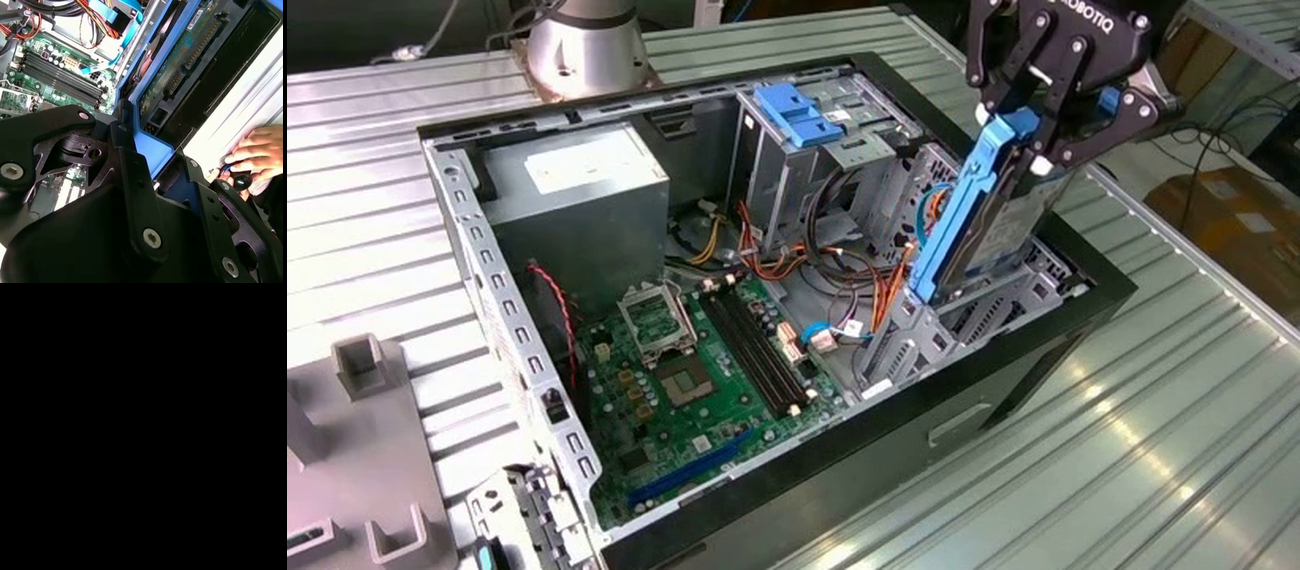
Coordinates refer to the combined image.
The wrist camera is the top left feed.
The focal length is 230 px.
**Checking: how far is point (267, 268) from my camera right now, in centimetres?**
8.8 centimetres

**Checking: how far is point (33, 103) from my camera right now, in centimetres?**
39.1 centimetres

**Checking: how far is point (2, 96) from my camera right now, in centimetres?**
37.6 centimetres

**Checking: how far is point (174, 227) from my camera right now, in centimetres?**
8.3 centimetres

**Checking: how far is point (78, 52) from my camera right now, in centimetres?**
36.0 centimetres

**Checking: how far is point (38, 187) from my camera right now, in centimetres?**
43.0 centimetres

